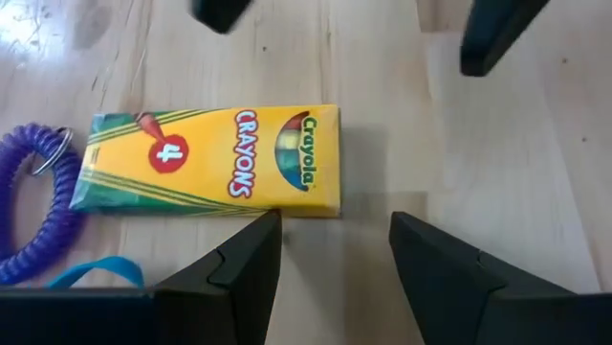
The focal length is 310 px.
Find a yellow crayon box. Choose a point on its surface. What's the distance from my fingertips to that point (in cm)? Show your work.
Where the fingertips would meet: at (336, 229), depth: about 11.0 cm
Yellow crayon box: at (215, 160), depth: about 10.6 cm
Ahead = object depth - fingertip depth = 10.6 - 11.0 = -0.4 cm
Right of the fingertips: about -4.2 cm
Down from the fingertips: about -2.4 cm
Distance = sqrt(ahead^2 + right^2 + down^2) = sqrt((-0.4)^2 + (-4.2)^2 + (-2.4)^2) = 4.9 cm
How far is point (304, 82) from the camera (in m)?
0.127
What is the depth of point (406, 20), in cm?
13.2
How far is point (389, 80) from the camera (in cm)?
12.4
